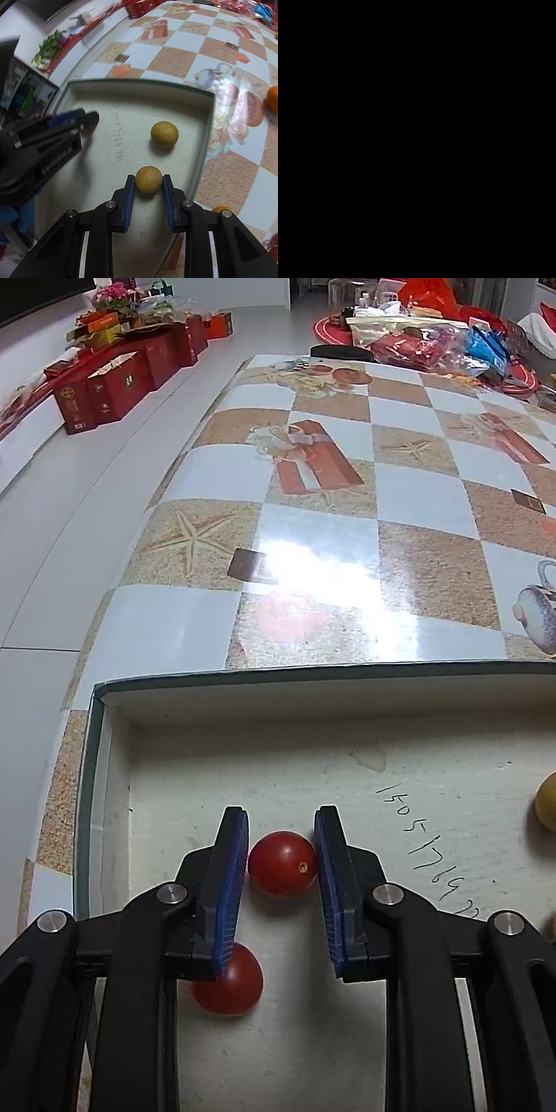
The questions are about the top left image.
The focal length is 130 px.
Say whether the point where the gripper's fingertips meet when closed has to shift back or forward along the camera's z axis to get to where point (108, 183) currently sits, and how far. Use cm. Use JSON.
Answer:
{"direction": "forward", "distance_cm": 2.0}

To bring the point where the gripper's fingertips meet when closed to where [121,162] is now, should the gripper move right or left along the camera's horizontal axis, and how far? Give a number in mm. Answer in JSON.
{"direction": "left", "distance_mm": 30}

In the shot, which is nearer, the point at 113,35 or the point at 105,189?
the point at 105,189

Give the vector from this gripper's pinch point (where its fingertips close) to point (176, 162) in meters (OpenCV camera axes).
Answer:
(0.029, -0.019, 0.004)

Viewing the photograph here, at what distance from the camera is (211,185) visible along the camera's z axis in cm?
11.5

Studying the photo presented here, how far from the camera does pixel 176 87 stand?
0.122m

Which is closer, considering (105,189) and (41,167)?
(41,167)

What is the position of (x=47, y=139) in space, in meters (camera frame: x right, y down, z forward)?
(-0.073, -0.001, 0.087)

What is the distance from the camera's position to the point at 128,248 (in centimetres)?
11.8

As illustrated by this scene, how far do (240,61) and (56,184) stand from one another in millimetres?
360

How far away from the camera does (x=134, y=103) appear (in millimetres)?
164

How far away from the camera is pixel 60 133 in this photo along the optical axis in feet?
0.321

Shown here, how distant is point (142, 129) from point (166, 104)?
0.135 ft

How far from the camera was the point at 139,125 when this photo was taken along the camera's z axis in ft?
0.503

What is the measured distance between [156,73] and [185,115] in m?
0.082

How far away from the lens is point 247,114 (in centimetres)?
11.8

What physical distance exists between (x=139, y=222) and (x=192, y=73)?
201 mm

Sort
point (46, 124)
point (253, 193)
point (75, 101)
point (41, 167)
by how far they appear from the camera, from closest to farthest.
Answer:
1. point (41, 167)
2. point (253, 193)
3. point (46, 124)
4. point (75, 101)

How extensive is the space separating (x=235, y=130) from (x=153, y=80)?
10.8 cm

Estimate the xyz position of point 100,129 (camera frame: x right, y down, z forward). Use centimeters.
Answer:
(-5.1, -1.3, 17.0)

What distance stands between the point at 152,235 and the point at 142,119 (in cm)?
13.6

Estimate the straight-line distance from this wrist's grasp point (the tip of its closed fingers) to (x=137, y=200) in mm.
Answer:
27

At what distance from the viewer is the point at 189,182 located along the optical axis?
121 mm

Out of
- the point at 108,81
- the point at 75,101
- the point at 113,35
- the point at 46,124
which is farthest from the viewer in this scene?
the point at 113,35

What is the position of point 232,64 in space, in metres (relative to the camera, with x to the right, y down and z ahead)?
(0.139, -0.117, 0.139)

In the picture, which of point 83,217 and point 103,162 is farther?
point 103,162

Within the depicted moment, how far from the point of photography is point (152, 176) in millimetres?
107
